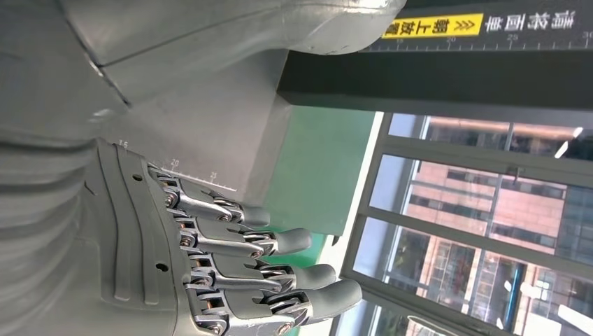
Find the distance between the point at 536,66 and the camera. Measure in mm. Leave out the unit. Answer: 234
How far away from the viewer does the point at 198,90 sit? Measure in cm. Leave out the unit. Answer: 27.7
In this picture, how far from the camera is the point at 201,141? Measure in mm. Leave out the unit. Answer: 289
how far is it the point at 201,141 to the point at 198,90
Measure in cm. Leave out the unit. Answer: 4.7
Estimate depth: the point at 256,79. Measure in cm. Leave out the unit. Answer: 33.4
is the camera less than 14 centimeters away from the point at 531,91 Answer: nope
